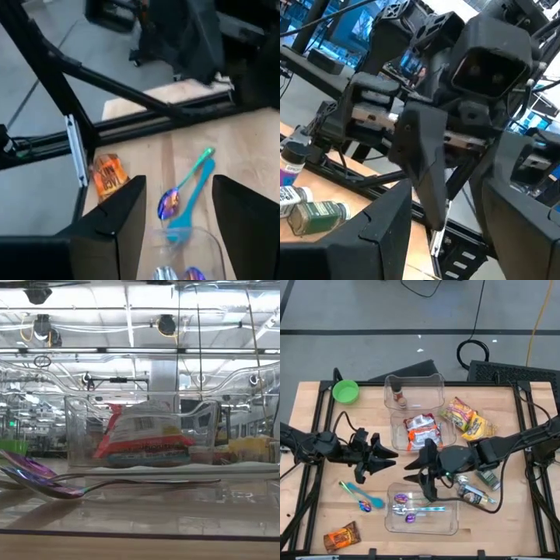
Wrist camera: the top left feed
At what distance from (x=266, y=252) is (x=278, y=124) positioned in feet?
1.579

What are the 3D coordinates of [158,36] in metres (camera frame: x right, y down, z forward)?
(0.012, -0.066, 0.160)

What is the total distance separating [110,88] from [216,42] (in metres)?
0.394

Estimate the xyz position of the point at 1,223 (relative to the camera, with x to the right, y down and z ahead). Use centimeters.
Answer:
(-92.8, 56.1, 172.5)

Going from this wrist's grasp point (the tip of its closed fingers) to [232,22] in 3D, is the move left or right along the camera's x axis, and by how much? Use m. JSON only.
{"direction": "right", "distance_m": 0.043}

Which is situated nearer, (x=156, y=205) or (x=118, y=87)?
(x=156, y=205)

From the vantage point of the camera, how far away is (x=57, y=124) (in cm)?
229.7

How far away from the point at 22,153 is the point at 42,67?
28.5 cm

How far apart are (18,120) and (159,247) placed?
2.555 m

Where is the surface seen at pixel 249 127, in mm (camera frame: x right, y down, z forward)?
(222, -26, 497)

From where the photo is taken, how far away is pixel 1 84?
3.421 metres

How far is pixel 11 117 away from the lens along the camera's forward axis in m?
2.660

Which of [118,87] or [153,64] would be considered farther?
[153,64]

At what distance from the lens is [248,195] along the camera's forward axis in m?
0.081

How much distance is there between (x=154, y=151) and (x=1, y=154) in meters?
0.386

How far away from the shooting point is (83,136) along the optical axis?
573 mm

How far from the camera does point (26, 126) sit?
2.444m

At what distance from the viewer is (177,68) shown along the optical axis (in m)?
0.146

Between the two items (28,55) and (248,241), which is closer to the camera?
(248,241)

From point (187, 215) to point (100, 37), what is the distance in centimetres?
364.5

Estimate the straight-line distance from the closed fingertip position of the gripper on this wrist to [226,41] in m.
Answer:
0.114

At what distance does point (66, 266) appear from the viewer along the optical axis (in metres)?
0.036

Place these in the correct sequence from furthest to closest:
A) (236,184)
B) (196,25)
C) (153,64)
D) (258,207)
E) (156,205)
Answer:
(153,64)
(156,205)
(196,25)
(236,184)
(258,207)

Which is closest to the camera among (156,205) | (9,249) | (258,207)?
(9,249)

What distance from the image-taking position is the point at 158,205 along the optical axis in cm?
43.4

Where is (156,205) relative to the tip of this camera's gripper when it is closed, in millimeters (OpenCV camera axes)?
(13, 96, 335)

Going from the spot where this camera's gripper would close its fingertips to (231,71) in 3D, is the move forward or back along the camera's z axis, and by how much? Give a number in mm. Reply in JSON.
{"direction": "forward", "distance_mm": 75}
